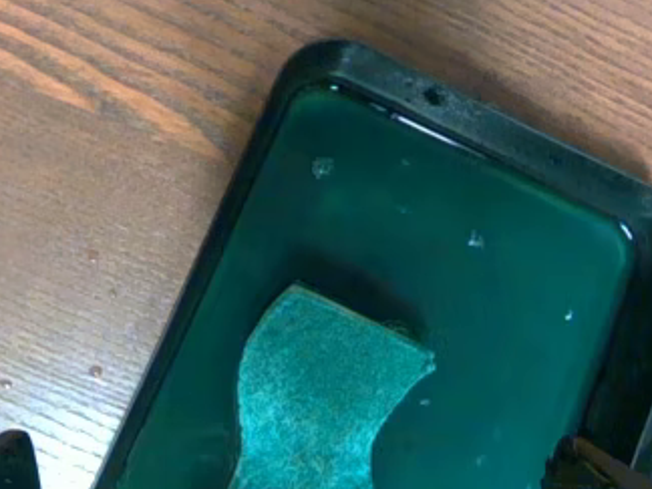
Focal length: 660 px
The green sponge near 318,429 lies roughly 159 mm from the fingertips.
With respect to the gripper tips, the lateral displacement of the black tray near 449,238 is 70 mm right.
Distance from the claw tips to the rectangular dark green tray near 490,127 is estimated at 209 mm.
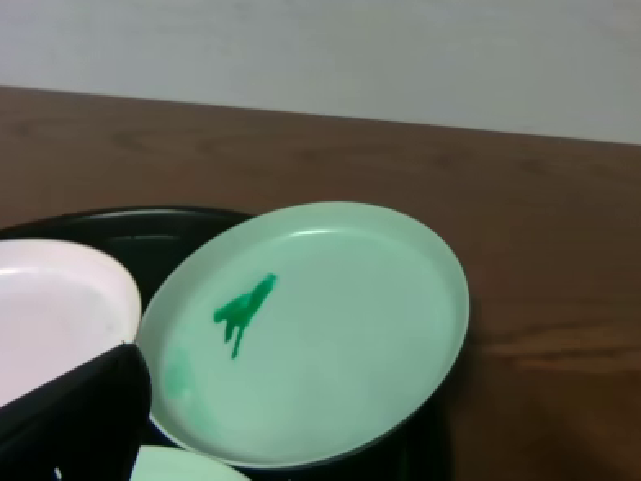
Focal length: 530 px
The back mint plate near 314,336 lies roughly 219 mm from the fingertips.
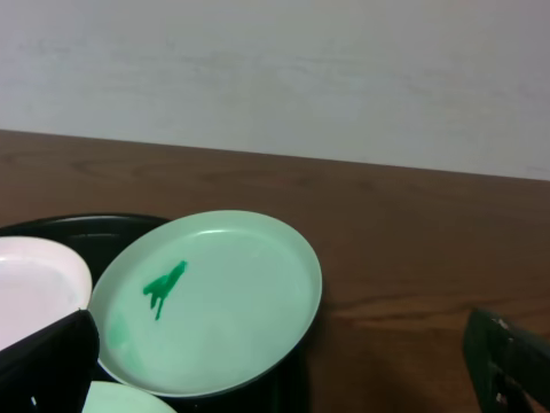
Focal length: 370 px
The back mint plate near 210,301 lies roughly 221 mm from the fingertips.
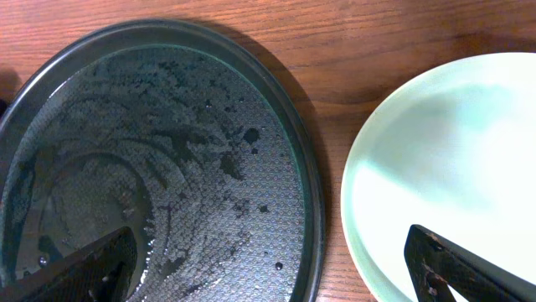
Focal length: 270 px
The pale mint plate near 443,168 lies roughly 156 mm from the fingertips.
